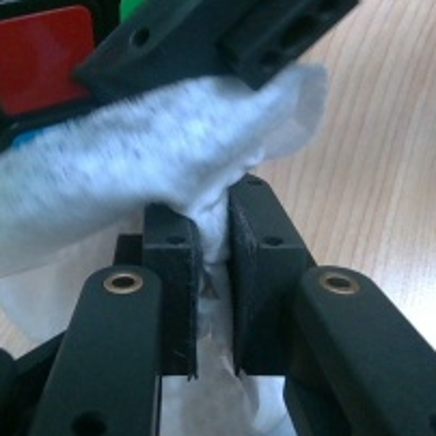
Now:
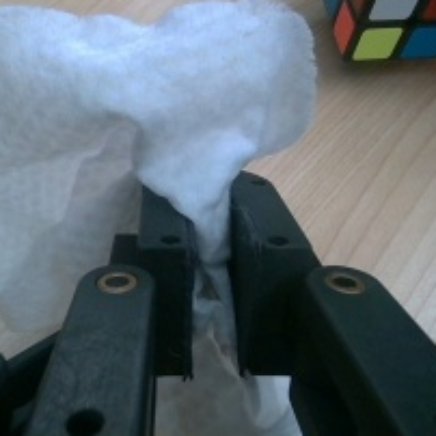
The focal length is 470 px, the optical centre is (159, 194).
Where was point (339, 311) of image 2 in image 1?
on the gripper
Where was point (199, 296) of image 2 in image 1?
moved
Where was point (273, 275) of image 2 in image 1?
on the gripper
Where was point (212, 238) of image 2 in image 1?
moved
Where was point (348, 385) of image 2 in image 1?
on the gripper
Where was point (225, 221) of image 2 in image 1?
moved
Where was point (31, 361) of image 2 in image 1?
on the gripper
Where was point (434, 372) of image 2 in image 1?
on the gripper
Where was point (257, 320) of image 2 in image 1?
on the gripper
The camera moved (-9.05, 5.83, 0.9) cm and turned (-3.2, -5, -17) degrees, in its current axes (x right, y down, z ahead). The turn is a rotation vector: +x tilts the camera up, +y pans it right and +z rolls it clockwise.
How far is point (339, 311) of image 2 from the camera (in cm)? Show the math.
In image 1: it moves with the camera, so can't triangulate
Depth ≈ 6.3 cm
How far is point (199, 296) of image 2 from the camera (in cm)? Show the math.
In image 1: it moved, so can't triangulate
Depth ≈ 9.4 cm
